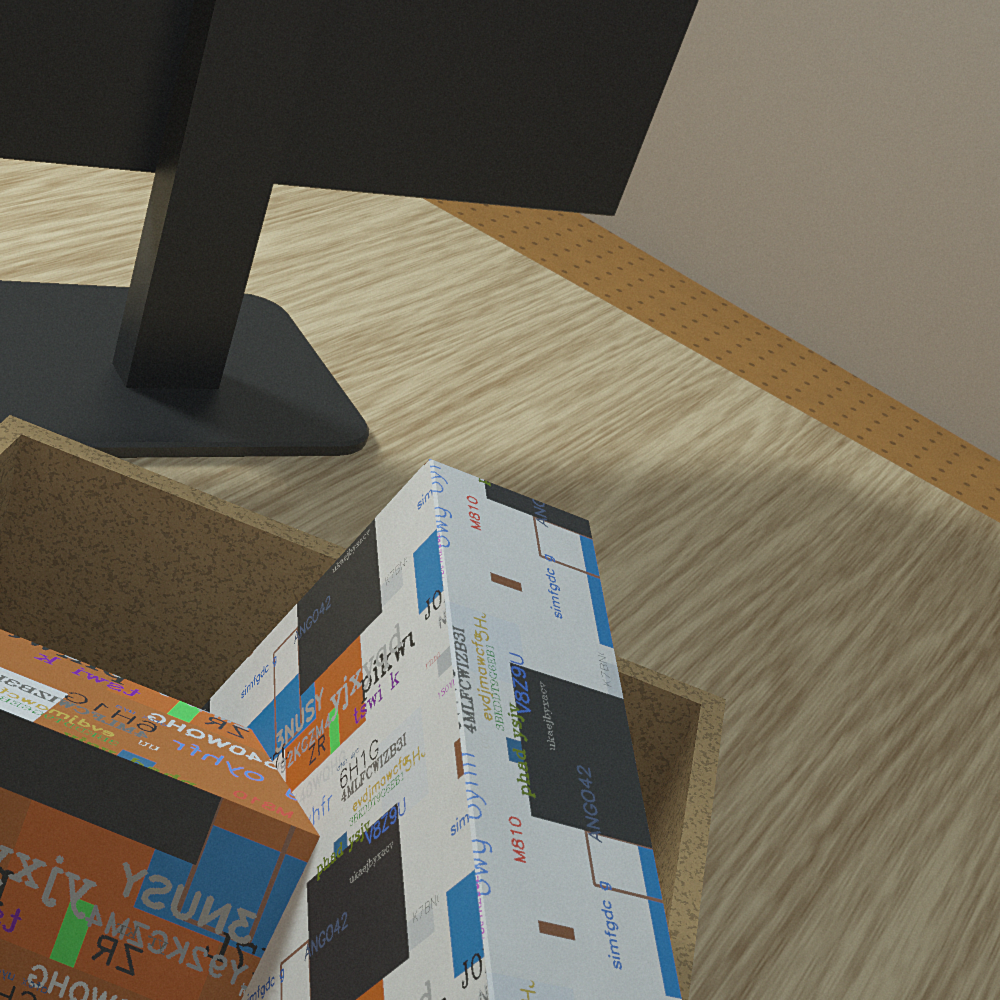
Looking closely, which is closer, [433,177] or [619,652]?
[619,652]

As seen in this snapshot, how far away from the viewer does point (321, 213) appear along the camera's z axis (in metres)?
1.184

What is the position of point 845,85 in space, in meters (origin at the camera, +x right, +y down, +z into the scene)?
(0.636, -0.763, 2.941)

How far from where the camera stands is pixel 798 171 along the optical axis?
3038 millimetres

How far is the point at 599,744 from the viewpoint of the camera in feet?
1.351

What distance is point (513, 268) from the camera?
121.5 centimetres

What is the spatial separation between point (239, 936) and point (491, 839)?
0.333 feet

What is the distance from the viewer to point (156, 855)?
43.0 centimetres

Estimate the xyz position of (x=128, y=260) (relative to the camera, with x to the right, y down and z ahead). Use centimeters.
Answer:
(-23.8, -15.4, 102.4)

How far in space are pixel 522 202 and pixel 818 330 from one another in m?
2.229

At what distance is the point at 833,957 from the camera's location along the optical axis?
2.292 ft

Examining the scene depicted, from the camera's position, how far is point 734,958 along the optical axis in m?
0.678

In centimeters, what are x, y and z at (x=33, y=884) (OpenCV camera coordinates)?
(-12.7, 10.4, 43.4)

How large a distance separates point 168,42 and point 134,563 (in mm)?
302

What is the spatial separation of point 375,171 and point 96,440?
0.723ft

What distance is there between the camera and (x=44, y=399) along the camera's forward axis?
843 mm

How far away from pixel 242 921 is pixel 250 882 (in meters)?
0.011

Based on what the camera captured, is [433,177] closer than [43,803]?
No

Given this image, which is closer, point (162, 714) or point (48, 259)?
point (162, 714)

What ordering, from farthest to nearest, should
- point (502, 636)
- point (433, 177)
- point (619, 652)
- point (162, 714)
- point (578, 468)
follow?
point (578, 468), point (433, 177), point (619, 652), point (162, 714), point (502, 636)

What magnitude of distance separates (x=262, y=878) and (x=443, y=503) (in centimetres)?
11.2

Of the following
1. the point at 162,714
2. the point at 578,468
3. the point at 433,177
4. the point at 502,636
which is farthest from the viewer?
the point at 578,468

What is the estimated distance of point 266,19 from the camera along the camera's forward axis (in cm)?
78.5
